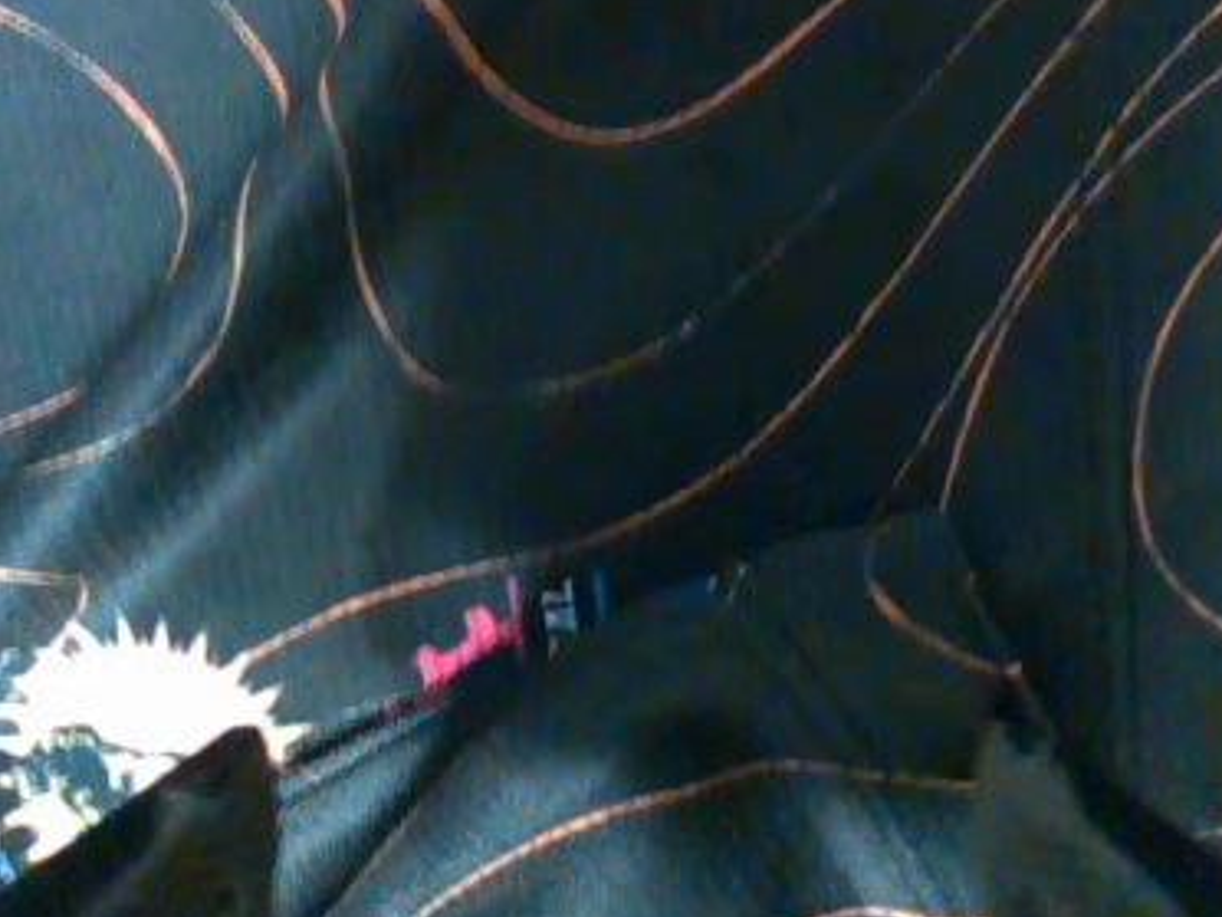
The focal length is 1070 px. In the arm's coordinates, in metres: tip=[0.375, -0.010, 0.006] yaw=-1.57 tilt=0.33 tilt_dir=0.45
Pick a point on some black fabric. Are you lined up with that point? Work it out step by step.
Black fabric: pixel (310, 244)
Where the gripper would land: (631, 760)
Offset right in the image ≈ -0.033 m
Offset up in the image ≈ 0.050 m
Image right, in the arm's axes = (cos(yaw), sin(yaw)) = (cos(-1.57), sin(-1.57)) = (0.001, -1.000)
Image up, in the arm's axes = (-sin(yaw), cos(yaw)) = (1.000, 0.001)
Move = offset right × image right + offset up × image up = -0.033 × (0.001, -1.000) + 0.050 × (1.000, 0.001) = (0.050, 0.033) m
Goal = tip + move = (0.375, -0.010) + (0.050, 0.033) = (0.425, 0.023) m
Length of the move = √(0.050² + 0.033²) = 0.060 m
Lined up (within 0.02 m)? 0.060 ≥ 0.02, so no
